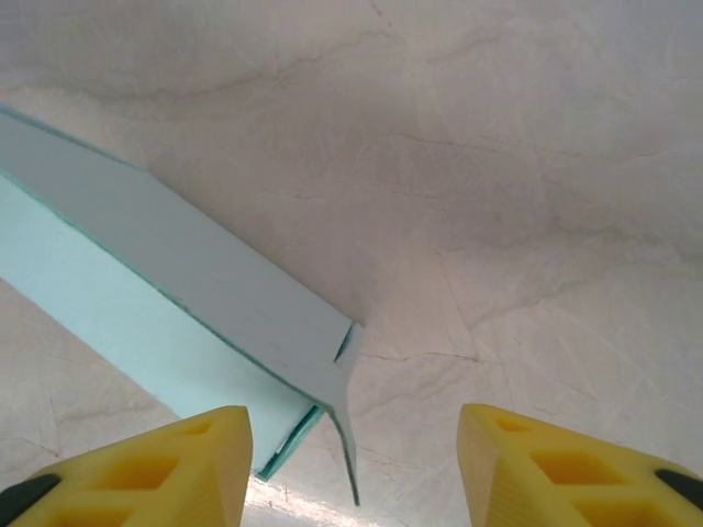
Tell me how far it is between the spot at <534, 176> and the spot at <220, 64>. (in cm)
18.8 centimetres

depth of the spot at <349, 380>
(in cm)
22.0 centimetres

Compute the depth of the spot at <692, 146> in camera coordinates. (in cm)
22.1 centimetres

